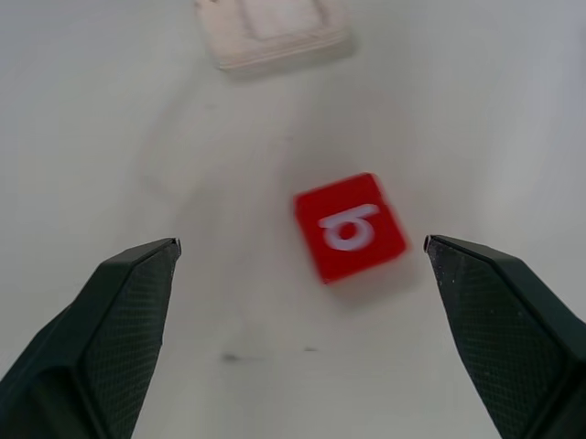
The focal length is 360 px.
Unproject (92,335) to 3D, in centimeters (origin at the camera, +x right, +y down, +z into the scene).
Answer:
(-3.2, 1.9, 5.9)

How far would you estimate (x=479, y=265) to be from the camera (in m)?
0.078

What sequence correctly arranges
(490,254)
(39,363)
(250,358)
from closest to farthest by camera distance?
(39,363) → (490,254) → (250,358)

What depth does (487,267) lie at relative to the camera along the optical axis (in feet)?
0.244

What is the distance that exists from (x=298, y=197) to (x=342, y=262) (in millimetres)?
32

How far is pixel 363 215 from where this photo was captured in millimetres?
139

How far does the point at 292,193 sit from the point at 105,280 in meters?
0.092

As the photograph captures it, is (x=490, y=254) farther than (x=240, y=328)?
No

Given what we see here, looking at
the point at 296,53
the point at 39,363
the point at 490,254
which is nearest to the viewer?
the point at 39,363

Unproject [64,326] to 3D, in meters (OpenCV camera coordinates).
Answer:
(-0.038, 0.018, 0.060)

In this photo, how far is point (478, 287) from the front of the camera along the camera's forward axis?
0.077 meters

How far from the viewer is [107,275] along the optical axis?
0.231 feet

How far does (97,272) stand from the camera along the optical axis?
0.072m

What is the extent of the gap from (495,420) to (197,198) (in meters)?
0.125

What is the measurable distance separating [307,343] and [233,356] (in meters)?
0.027

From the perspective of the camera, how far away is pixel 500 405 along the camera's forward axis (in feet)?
0.231

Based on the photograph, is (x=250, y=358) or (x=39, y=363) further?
(x=250, y=358)

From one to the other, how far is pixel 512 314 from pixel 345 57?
0.477 feet

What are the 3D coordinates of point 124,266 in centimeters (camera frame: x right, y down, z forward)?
(-3.3, 1.0, 7.3)

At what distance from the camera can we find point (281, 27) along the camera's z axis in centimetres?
18.0

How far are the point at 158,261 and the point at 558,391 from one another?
0.083m

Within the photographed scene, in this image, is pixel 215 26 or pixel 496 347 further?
pixel 215 26

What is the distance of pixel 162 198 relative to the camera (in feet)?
0.505
